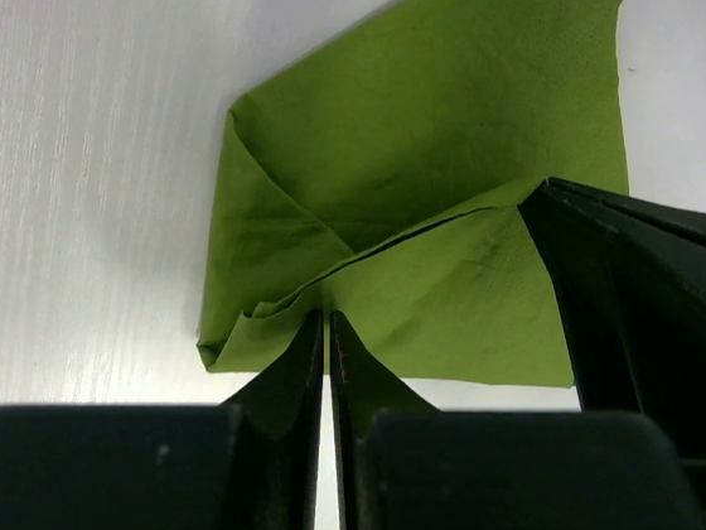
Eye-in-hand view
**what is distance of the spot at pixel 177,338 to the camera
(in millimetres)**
161mm

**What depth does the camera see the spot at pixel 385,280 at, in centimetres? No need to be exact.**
17cm

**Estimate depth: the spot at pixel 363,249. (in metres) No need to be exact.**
0.16m

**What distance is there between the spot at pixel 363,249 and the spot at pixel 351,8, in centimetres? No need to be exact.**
7cm

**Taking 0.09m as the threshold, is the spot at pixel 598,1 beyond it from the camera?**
yes

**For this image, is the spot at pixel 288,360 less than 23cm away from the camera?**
yes

